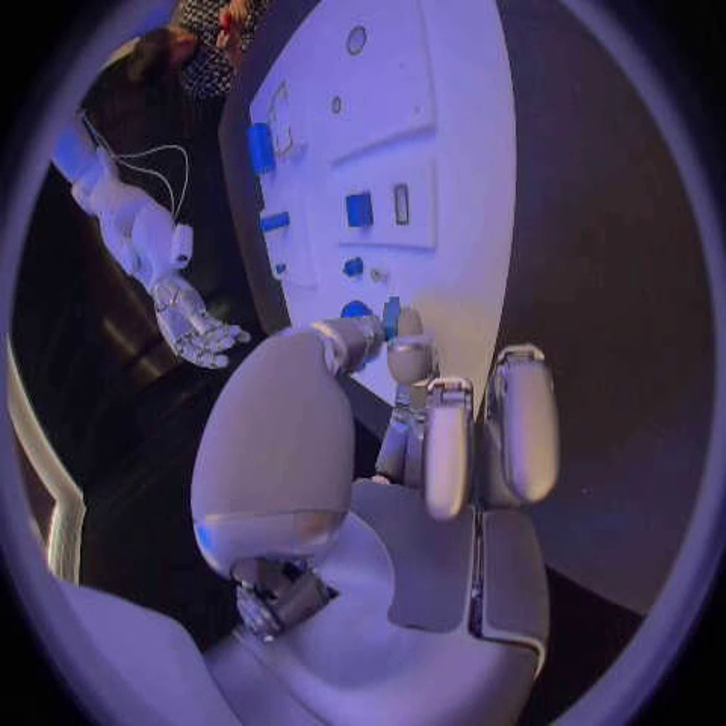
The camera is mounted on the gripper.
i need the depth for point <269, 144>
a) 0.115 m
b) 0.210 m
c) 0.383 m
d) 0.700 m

b)

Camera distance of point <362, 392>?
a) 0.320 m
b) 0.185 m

a)

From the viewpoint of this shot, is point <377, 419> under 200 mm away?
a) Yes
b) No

b)

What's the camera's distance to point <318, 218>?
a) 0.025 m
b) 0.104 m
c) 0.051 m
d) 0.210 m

d)

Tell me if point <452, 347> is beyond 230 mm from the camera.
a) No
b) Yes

a)

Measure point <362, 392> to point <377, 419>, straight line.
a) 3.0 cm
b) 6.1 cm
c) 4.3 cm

c)

